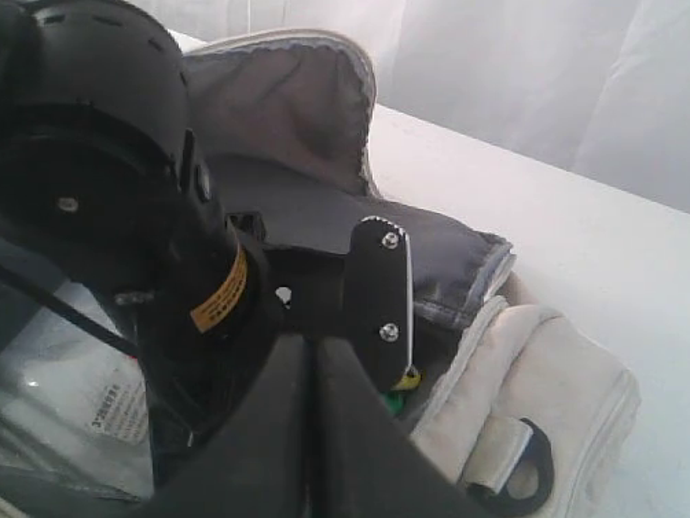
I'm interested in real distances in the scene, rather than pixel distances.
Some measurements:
distance the spot at (19, 407) to the spot at (347, 171): 32.2 centimetres
the spot at (466, 160) z-depth: 72.7 centimetres
farther object (the spot at (19, 407) | the spot at (209, 0)): the spot at (209, 0)
distance camera to the spot at (605, 300): 60.0 centimetres
